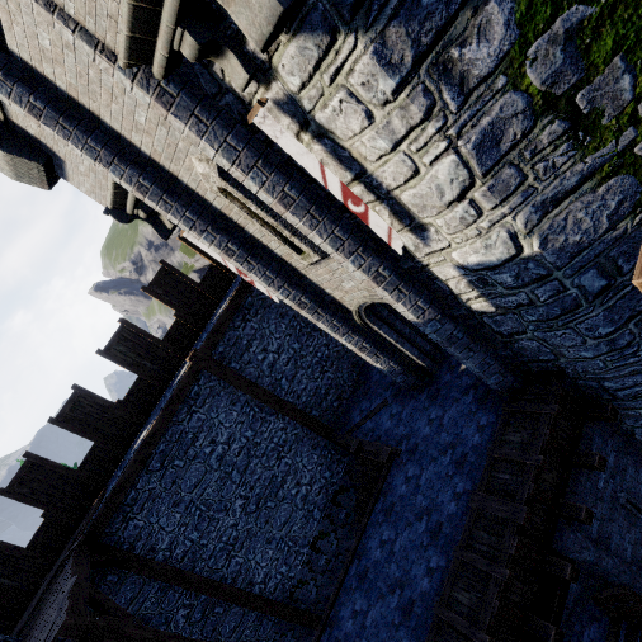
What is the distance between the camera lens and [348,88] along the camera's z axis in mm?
4808

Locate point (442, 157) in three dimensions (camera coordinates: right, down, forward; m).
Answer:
(1.49, -1.97, 5.10)

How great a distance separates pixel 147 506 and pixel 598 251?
11064 mm

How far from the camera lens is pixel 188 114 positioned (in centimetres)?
564

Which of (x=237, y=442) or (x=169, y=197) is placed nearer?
(x=169, y=197)

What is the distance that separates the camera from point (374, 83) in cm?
470

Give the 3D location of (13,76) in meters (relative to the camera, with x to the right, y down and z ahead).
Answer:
(-5.08, -4.00, 7.26)

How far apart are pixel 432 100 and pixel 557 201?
6.98ft

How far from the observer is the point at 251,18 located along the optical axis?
4133 millimetres

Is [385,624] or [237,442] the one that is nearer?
[385,624]

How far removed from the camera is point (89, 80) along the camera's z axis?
22.3ft

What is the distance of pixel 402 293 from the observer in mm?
7025

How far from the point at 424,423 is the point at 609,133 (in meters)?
6.88

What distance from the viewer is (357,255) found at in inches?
262

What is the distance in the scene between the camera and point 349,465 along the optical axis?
43.0 feet

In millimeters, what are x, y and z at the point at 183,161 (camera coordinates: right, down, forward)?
(-2418, -2774, 7520)

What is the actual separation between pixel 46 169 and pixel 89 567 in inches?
329

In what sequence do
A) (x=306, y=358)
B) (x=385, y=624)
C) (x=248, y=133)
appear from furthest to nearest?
1. (x=306, y=358)
2. (x=385, y=624)
3. (x=248, y=133)

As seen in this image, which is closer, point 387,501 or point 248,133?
point 248,133

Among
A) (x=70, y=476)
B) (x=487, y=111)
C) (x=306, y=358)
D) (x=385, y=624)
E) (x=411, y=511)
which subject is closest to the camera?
(x=487, y=111)

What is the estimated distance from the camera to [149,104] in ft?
18.6

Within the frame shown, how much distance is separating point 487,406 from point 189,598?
915cm

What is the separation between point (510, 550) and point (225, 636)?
8674 millimetres
